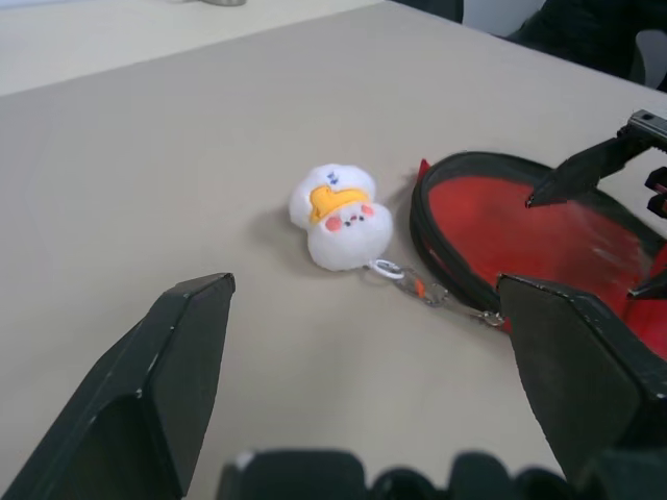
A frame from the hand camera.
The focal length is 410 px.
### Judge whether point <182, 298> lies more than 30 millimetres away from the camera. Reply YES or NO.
YES

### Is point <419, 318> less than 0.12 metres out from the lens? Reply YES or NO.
NO

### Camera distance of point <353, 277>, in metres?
Roughly 0.24 metres.

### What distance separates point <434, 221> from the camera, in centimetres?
I'd estimate 26 centimetres.

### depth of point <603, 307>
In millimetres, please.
It's about 74 millimetres away.

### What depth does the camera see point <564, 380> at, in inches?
About 3 inches from the camera.

